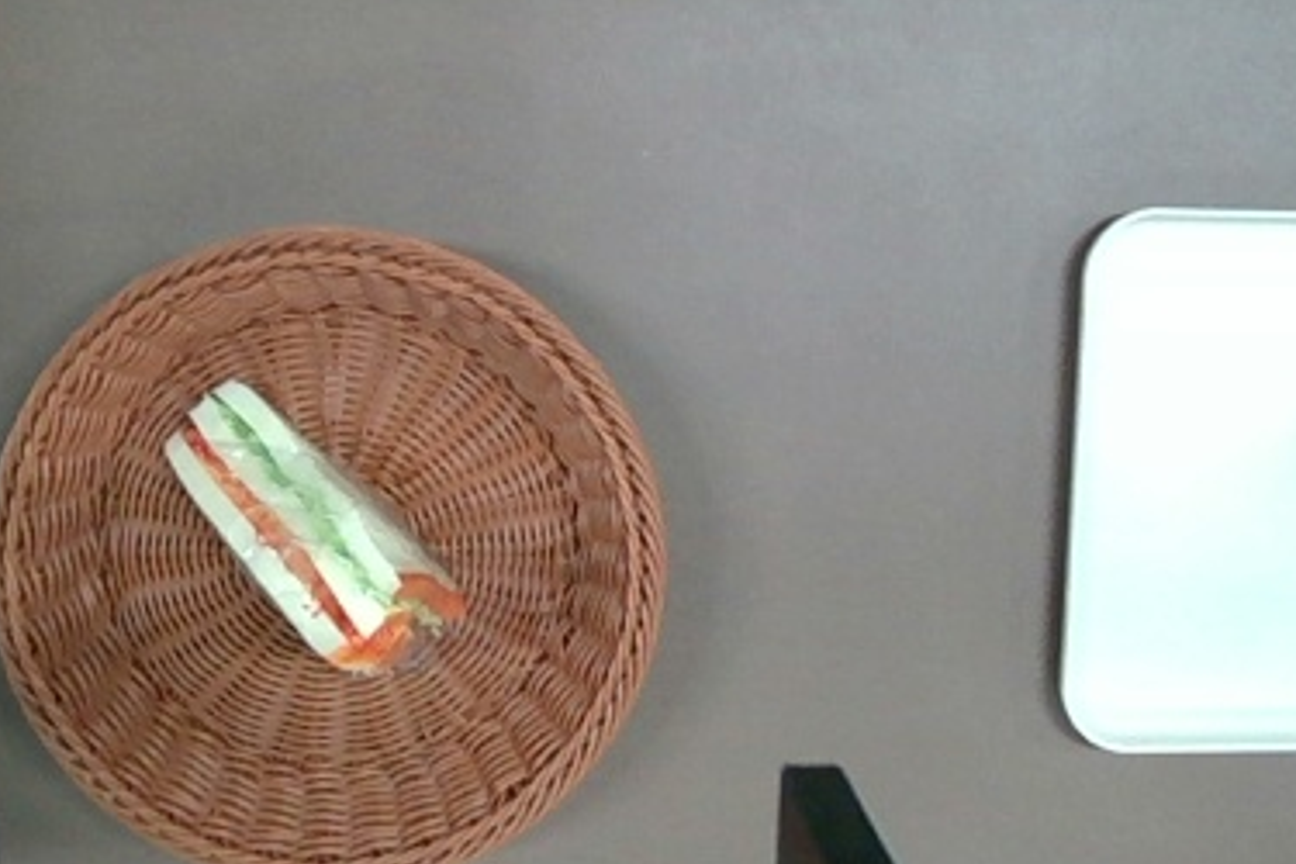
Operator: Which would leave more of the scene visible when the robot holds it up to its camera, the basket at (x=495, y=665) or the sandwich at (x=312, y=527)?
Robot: the sandwich
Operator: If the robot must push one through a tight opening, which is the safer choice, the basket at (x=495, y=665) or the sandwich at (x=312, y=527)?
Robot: the sandwich
